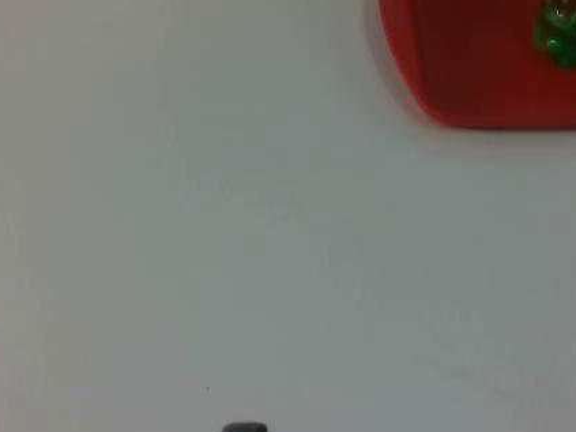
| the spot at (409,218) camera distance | 53 centimetres. |
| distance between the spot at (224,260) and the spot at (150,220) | 6 centimetres. |
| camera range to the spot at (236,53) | 64 centimetres. |
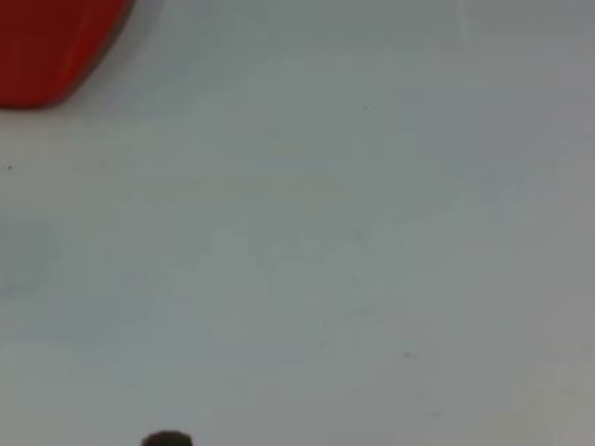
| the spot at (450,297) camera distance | 49 centimetres. |
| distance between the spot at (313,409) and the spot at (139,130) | 24 centimetres. |
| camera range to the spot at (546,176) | 56 centimetres. |
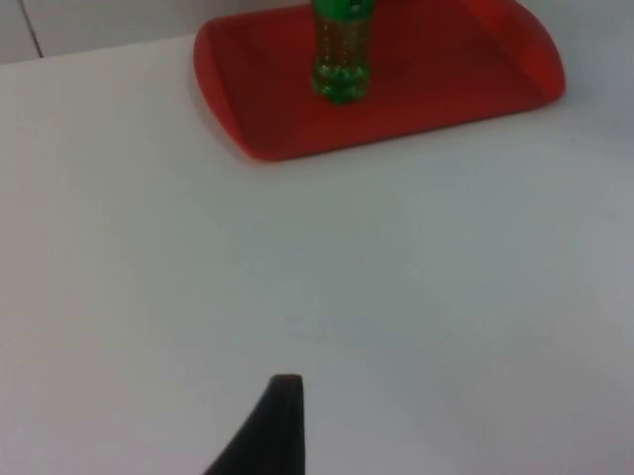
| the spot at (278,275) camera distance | 50 centimetres. |
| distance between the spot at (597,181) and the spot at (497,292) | 17 centimetres. |
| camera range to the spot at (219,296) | 48 centimetres. |
